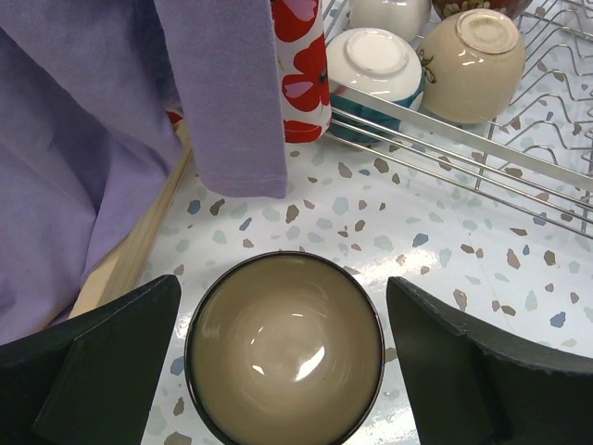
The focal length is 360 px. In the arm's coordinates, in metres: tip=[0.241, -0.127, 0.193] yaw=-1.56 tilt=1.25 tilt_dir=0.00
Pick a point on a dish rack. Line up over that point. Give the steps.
Dish rack: pixel (525, 159)
Spot straight below the gripper: (282, 326)
Offset right in the picture ≈ 0.180 m
Offset up in the picture ≈ 0.115 m
Picture right, in the arm's axes = (cos(yaw), sin(yaw)) = (cos(-1.56), sin(-1.56)) = (0.011, -1.000)
Picture up, in the arm's axes = (-sin(yaw), cos(yaw)) = (1.000, 0.011)
Move = offset right × picture right + offset up × picture up = 0.180 × (0.011, -1.000) + 0.115 × (1.000, 0.011) = (0.117, -0.179) m
Goal = tip + move = (0.241, -0.127) + (0.117, -0.179) = (0.358, -0.306) m
Distance to move = √(0.117² + (-0.179)²) = 0.214 m
Lined up already (within 0.02 m)? 0.214 ≥ 0.02, so no
